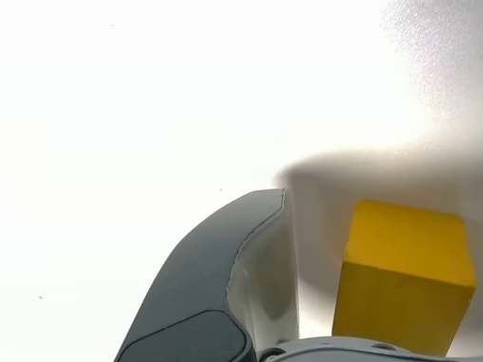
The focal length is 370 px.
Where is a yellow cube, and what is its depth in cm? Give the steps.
Pixel: (407, 274)
Edges: (341, 267), (474, 290)
Span in pixels = √((474 - 341)² + (290 - 267)²) = 135 px
Real span ≈ 4.0 cm
Distance from the camera = focal length · real span / span in pixels = 370 · 4.0 / 135 = 11.0 cm
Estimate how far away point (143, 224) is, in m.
0.19
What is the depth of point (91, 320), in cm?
26.1
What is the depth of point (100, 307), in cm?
24.8
